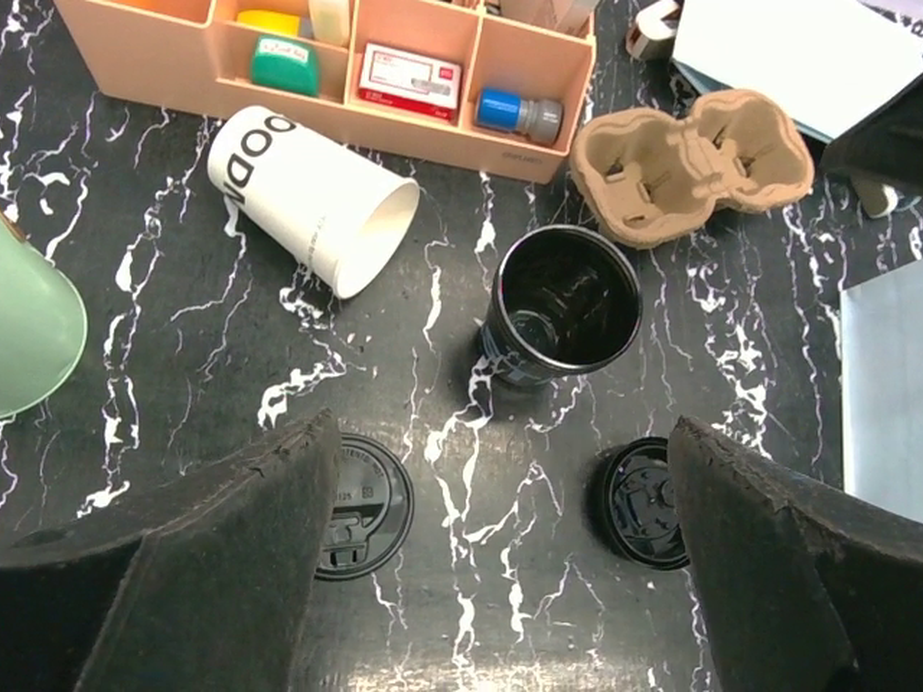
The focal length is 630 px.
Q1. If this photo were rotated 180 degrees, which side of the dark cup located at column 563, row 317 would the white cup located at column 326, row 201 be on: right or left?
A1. Right.

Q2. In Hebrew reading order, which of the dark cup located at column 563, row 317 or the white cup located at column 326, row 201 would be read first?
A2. The dark cup.

